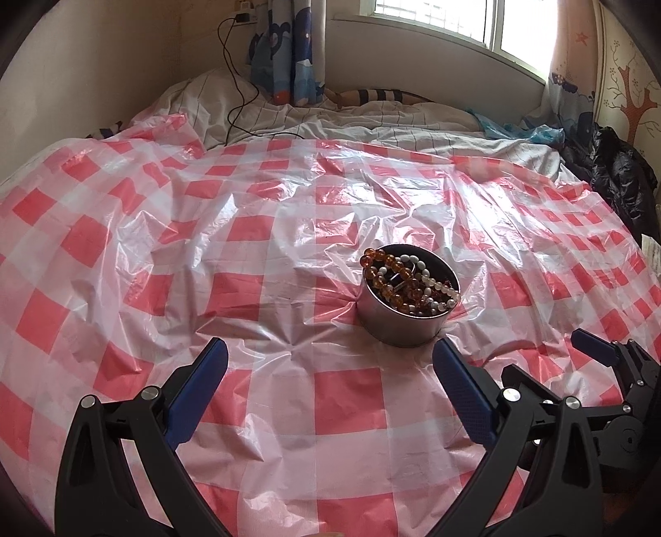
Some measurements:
**Question:** The point at (478, 212) vs the round metal tin at pixel (402, 317): how much deeper into the scene is the first? (Unit: mm) Leave out the unit.
**Answer:** 193

**Question:** Can you estimate how far the checkered plastic sheet at pixel (247, 256) is from the point at (311, 226)? (Unit: mm) Leave out the unit.
**Answer:** 98

**Question:** Find the depth of the checkered plastic sheet at pixel (247, 256). (Unit: mm) Leave out the unit.
**Answer:** 282

**Question:** How far from the camera would you say the point at (269, 90) is? (Unit: mm) Leave out the unit.
**Answer:** 683

**Question:** Is the distance from the camera to the point at (282, 335) smaller than the distance from the camera to the point at (334, 466)? Yes or no?
**Answer:** No

**Question:** How far does the camera sit from the point at (360, 469)? (Unit: mm) Leave out the unit.
**Answer:** 143

